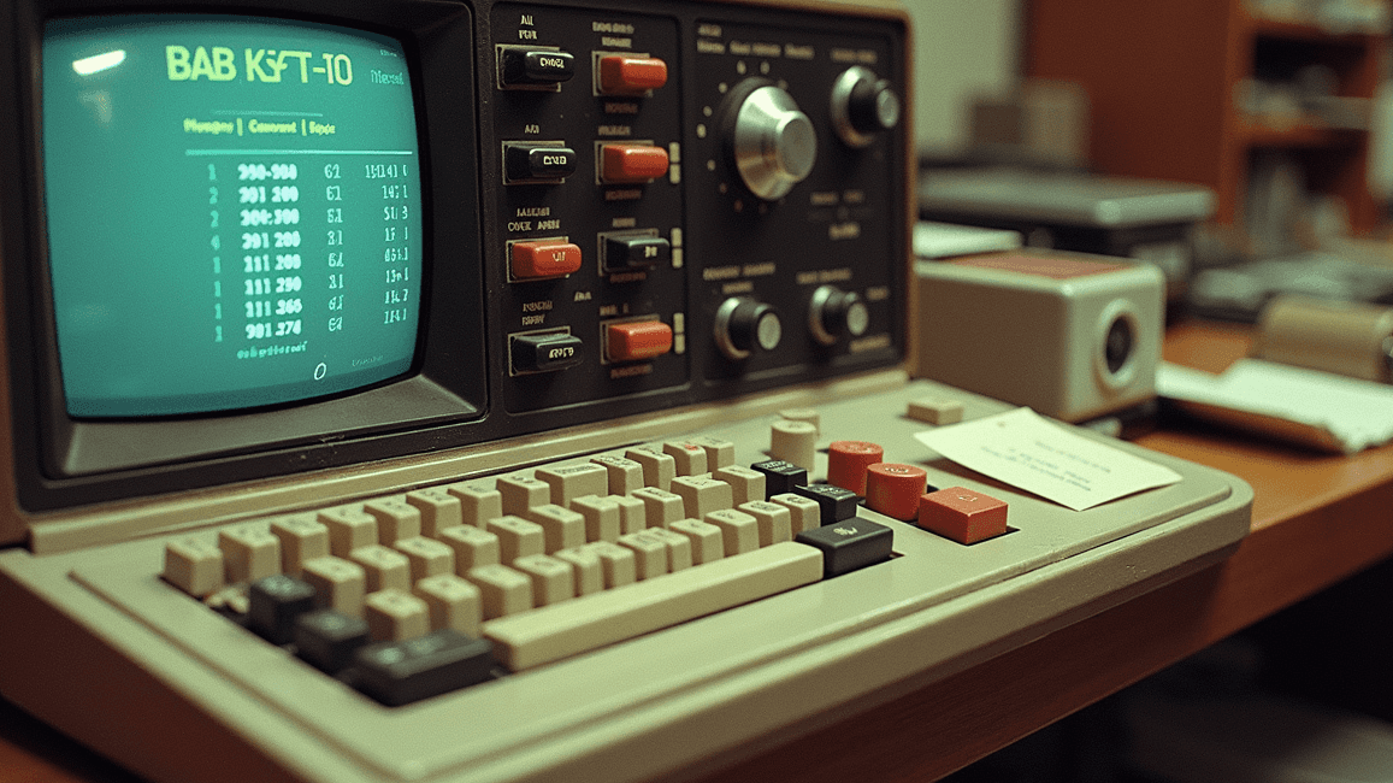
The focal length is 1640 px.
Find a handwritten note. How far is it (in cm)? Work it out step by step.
Pixel: (1048, 459)
Edge pixels: (921, 433), (1180, 478)
Span in pixels = √((1180 − 921)² + (478 − 433)²) = 263 px
Physical span ≈ 11.5 cm
Depth = focal length × physical span / span in pixels = 1640 × 11.5 / 263 = 71.7 cm
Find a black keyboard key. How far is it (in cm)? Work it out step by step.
Pixel: (423, 666)
Edge pixels: (354, 677), (490, 654)
Span in pixels = √((490 − 354)² + (677 − 654)²) = 138 px
Physical span ≈ 4.1 cm
Depth = focal length × physical span / span in pixels = 1640 × 4.1 / 138 = 48.7 cm
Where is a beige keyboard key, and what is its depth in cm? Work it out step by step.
Pixel: (649, 605)
Edge pixels: (494, 649), (820, 555)
Span in pixels = √((820 − 494)² + (649 − 555)²) = 339 px
Physical span ≈ 11.1 cm
Depth = focal length × physical span / span in pixels = 1640 × 11.1 / 339 = 53.7 cm
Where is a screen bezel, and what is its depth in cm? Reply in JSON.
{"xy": [272, 428], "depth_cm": 63.7}
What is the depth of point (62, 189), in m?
0.585
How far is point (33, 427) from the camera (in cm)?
57.8
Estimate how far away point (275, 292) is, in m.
0.640
